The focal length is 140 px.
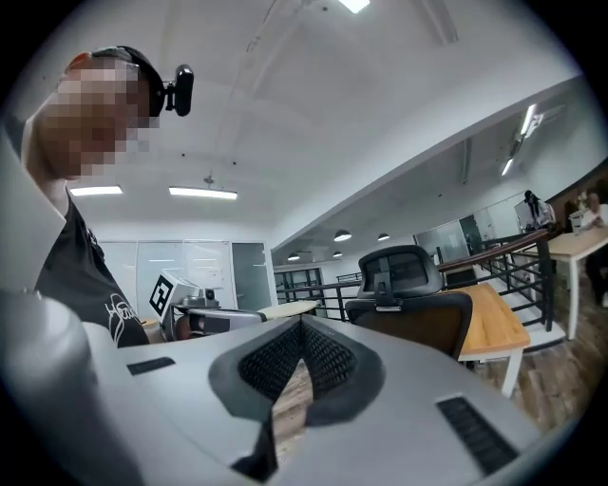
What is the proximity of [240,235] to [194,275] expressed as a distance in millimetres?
1495

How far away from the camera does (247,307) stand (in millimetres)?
3204

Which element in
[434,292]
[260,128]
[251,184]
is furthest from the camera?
[251,184]

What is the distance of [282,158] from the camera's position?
2799 mm

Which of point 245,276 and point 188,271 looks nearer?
point 188,271

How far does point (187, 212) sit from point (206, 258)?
4.086ft

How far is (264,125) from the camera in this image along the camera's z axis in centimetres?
204.5

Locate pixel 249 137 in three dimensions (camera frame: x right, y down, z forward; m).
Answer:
(-1.001, -1.948, 2.179)

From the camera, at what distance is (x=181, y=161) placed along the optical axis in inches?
83.66

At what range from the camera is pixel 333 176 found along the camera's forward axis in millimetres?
2208

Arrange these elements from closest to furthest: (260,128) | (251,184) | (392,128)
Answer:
(392,128) < (260,128) < (251,184)

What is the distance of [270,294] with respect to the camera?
11.946ft

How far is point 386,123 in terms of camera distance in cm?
143.1

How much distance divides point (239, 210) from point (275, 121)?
243.0cm

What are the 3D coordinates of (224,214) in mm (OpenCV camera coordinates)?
(-2077, -744, 3437)

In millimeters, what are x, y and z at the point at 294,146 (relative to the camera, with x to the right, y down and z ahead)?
(-203, -1952, 2564)

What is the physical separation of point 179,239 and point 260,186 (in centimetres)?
232.1

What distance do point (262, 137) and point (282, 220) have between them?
195.2 cm

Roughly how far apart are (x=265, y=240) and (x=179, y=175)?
105.88 inches

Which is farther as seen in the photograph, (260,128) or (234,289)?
(234,289)

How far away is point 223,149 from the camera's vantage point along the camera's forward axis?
88.98 inches

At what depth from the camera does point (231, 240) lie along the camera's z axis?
338.2cm

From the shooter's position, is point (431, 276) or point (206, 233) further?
point (206, 233)
